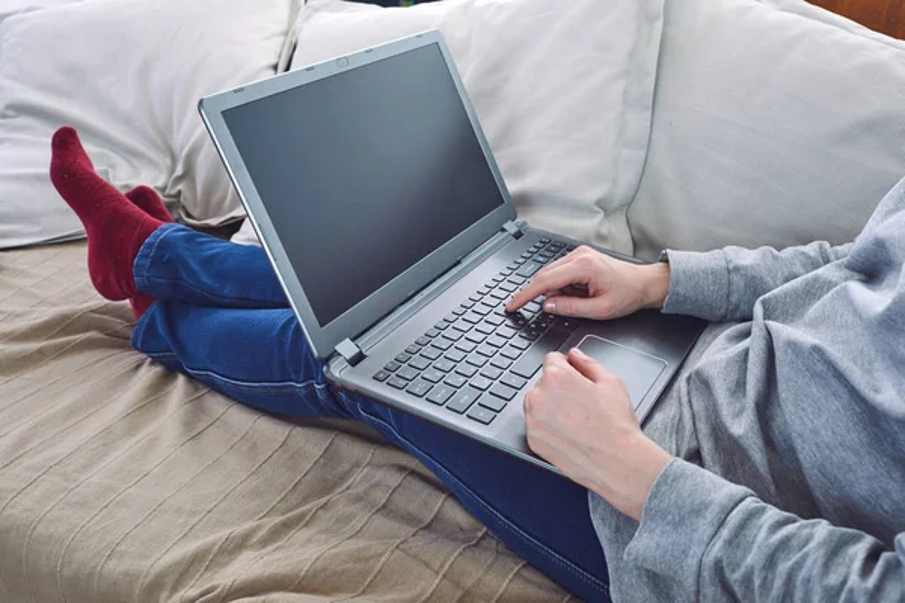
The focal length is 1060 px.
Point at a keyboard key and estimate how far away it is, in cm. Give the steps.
Pixel: (539, 352)
Endpoints: (516, 374), (563, 330)
Span in the image = sqrt((563 - 516)^2 + (374 - 330)^2) = 64 px
True span ≈ 6.7 cm
Depth = focal length * true span / span in the image = 1060 * 6.7 / 64 = 111.0 cm
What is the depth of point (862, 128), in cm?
120.9
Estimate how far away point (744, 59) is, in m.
1.283
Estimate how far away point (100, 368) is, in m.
1.285
